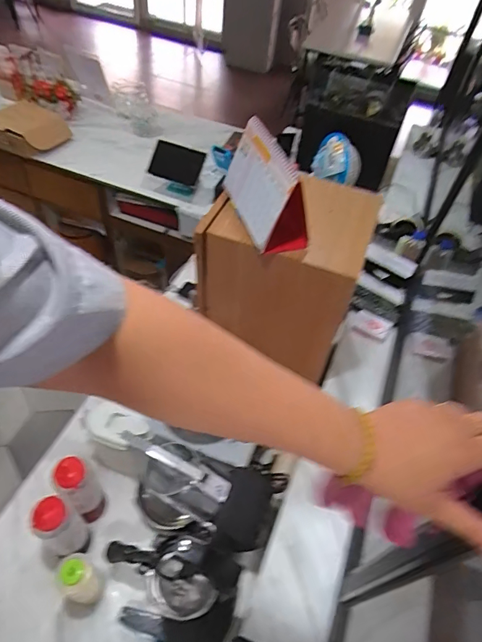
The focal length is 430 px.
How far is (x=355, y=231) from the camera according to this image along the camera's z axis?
882 mm

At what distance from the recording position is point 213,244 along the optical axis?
85.4cm

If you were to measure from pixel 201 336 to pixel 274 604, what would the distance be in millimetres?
683

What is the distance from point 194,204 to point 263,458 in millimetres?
1355

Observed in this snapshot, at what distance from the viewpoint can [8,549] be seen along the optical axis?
3.089 feet

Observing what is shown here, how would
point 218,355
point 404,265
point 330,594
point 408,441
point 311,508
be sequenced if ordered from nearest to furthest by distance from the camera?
point 218,355, point 408,441, point 330,594, point 311,508, point 404,265

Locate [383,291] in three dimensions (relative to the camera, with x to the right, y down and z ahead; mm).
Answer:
(453, -95, 1377)

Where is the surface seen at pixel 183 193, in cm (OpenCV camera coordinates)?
(-28.9, -63.7, 216.1)

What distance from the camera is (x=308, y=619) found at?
2.401ft

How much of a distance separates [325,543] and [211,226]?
65.4 centimetres

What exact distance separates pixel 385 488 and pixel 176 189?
6.760 ft

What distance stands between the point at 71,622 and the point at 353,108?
2.422 meters

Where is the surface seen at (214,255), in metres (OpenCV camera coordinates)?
(-0.054, -0.131, 0.863)

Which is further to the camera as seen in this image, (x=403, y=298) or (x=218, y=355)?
(x=403, y=298)

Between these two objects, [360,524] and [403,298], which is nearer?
[360,524]

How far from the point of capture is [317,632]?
717 mm

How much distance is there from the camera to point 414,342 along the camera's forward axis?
3.949 ft

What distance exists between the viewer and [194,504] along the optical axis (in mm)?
861

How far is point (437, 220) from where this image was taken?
1355 millimetres

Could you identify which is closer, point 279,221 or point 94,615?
point 279,221

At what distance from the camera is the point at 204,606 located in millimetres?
725

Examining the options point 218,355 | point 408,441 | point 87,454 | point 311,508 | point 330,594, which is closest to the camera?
point 218,355

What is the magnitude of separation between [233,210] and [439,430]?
2.170 feet
